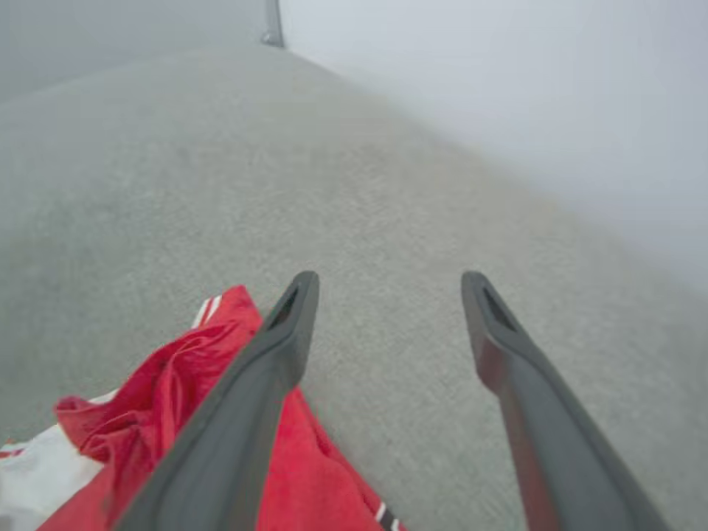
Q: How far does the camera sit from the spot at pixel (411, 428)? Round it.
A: 20 cm
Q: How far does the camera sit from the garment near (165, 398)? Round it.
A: 17 cm
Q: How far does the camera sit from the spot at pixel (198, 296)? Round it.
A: 25 cm
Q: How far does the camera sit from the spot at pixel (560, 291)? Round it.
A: 26 cm
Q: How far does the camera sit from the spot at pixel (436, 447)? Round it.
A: 19 cm
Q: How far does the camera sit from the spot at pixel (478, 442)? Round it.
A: 19 cm
